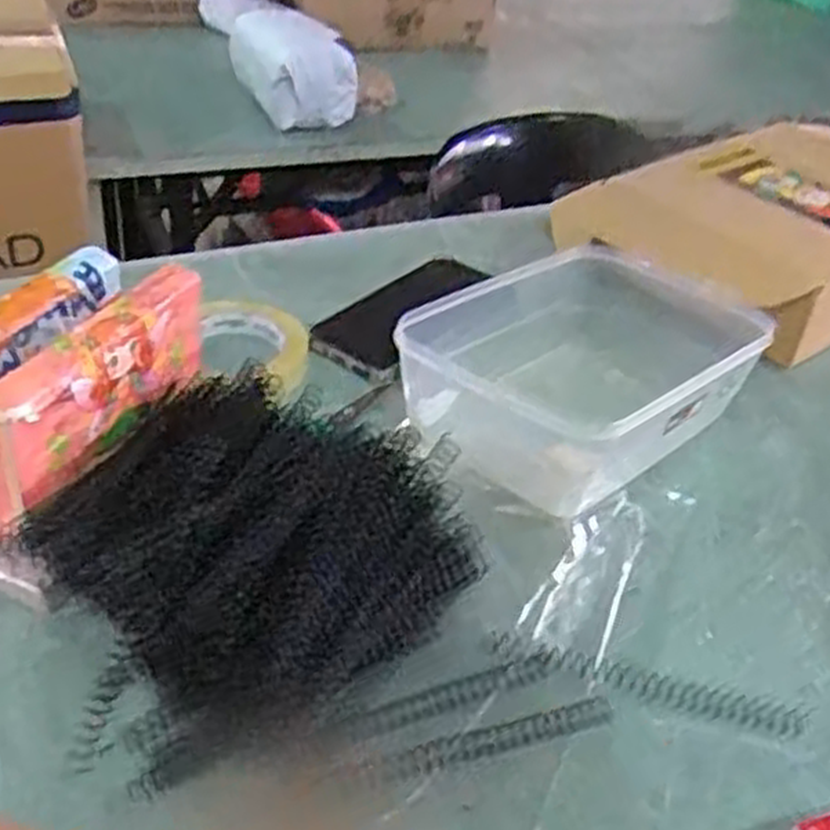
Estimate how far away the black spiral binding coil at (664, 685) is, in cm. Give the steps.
Edges: (491, 647), (805, 727)
Actual size: about 15.9 cm
Size in pixels = sqrt((805 - 491)^2 + (727 - 647)^2) = 324 px
Focal length: about 970 px
Depth = focal length * actual size / size in pixels = 970 * 15.9 / 324 = 47.6 cm
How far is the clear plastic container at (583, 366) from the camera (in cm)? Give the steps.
Edges: (441, 298), (677, 450)
Actual size: about 18.3 cm
Size in pixels = sqrt((677 - 441)^2 + (450 - 298)^2) = 281 px
Depth = focal length * actual size / size in pixels = 970 * 18.3 / 281 = 63.2 cm
